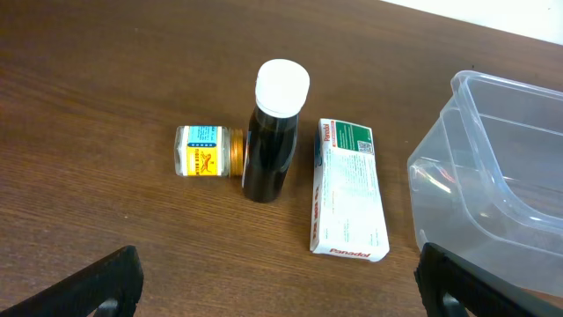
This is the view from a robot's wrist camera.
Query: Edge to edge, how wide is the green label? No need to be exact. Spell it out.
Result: three centimetres
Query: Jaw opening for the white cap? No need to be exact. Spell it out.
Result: three centimetres
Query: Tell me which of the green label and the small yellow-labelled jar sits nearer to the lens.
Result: the small yellow-labelled jar
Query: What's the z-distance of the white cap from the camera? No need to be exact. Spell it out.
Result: sixteen centimetres
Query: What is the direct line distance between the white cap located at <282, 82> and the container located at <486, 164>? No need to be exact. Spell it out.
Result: thirteen centimetres
